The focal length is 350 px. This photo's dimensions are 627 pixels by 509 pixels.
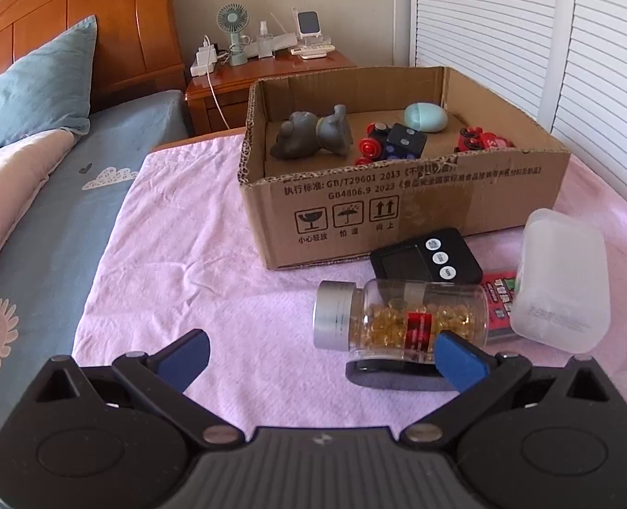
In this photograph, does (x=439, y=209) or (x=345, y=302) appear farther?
(x=439, y=209)

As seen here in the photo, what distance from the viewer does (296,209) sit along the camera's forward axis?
0.212 metres

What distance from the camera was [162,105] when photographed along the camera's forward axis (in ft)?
2.647

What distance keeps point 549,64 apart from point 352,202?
635mm

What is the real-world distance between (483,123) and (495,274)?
8.19 inches

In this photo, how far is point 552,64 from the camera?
19.19 inches

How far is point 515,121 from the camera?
273 millimetres

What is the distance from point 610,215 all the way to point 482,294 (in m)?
0.247

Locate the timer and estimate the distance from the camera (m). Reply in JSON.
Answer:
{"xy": [426, 257], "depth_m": 0.226}

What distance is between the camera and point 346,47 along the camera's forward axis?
3.736ft

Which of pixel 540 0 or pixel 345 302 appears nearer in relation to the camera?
pixel 345 302

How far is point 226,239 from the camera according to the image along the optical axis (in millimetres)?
281

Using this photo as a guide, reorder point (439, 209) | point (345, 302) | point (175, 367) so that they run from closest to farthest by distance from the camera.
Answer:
point (175, 367) → point (345, 302) → point (439, 209)

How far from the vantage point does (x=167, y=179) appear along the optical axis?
36.2 centimetres

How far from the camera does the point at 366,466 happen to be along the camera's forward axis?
0.051 m

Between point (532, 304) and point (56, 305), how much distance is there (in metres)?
0.487

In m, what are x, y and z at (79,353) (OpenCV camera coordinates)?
(-0.176, 0.074, 0.208)

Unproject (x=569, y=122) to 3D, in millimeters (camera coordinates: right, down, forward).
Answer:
(502, -260, 504)
